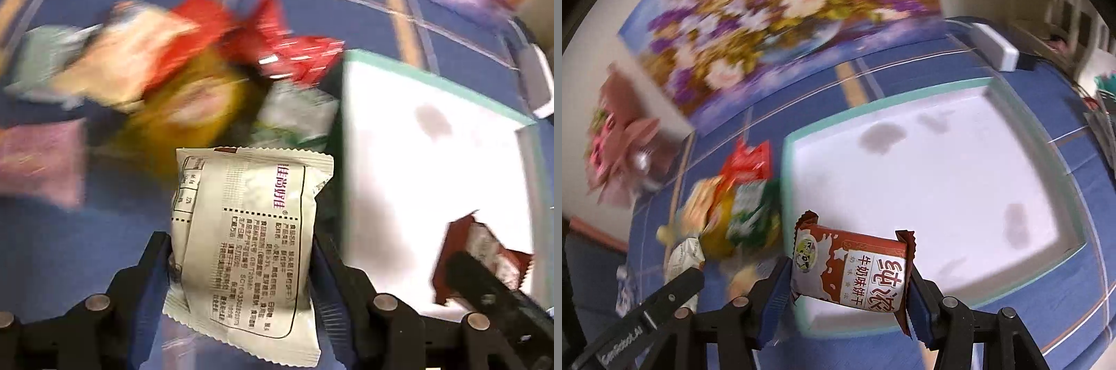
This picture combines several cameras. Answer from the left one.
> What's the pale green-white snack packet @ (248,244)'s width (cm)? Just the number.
4.5
